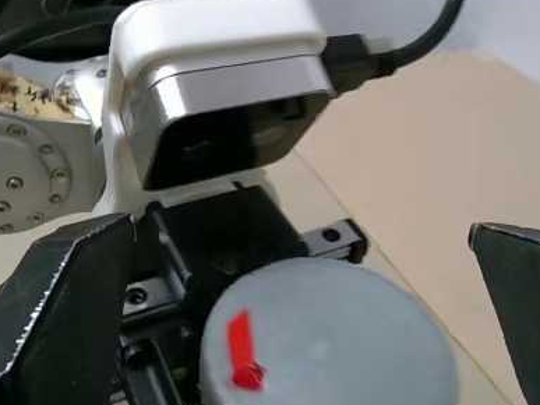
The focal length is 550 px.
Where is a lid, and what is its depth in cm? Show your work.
Position in the image: (327, 365)
Endpoints: (201, 339), (455, 403)
Apparent size = √((455 - 201)² + (403 - 339)²) = 262 px
Physical size ≈ 4.9 cm
Distance = focal length × physical size / apparent size = 550 × 4.9 / 262 = 10.3 cm
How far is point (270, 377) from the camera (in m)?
0.101
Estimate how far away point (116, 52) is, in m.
0.122
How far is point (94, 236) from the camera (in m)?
0.083
